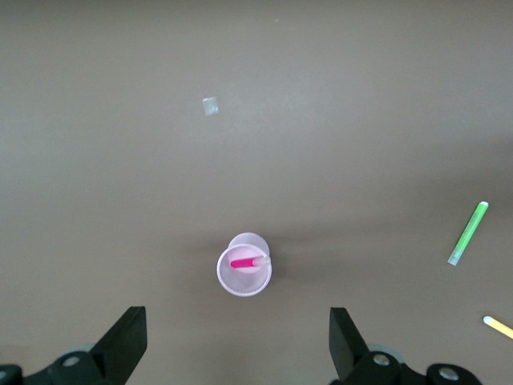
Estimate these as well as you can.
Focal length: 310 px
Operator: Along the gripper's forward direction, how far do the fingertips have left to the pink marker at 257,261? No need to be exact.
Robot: About 34 cm along the axis.
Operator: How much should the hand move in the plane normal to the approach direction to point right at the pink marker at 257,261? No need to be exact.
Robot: Move the gripper 1 cm right and 8 cm down.
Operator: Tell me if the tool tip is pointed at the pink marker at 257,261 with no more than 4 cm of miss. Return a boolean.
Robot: false
